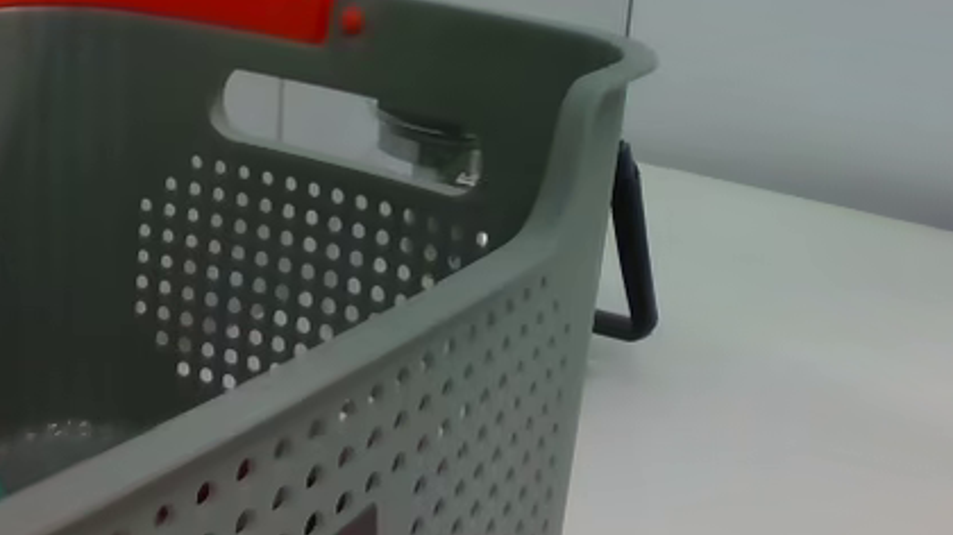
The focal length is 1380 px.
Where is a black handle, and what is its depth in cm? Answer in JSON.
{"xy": [631, 327], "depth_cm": 63.7}
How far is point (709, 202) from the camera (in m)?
0.919
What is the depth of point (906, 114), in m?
0.946
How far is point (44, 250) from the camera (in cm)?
51.3
